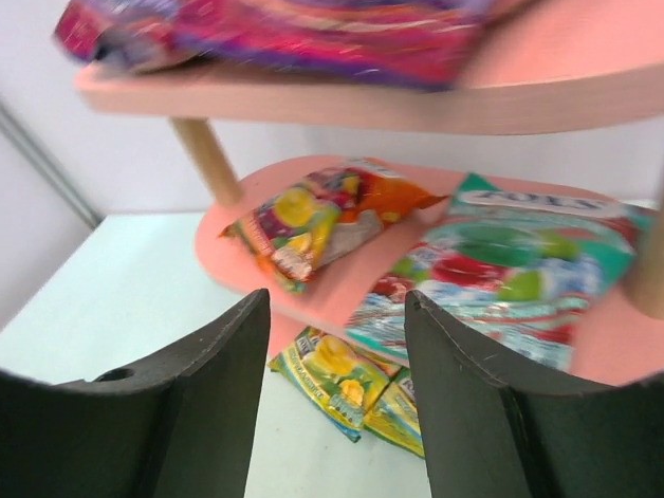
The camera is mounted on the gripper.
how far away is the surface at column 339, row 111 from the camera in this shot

14.1 cm

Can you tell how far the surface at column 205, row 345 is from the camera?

9.3 cm

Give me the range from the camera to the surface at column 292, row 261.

27.9 cm

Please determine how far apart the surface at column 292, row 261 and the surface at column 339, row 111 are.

15.1 cm

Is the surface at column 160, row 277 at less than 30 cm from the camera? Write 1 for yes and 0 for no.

0

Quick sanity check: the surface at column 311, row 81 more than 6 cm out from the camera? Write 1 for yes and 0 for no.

1

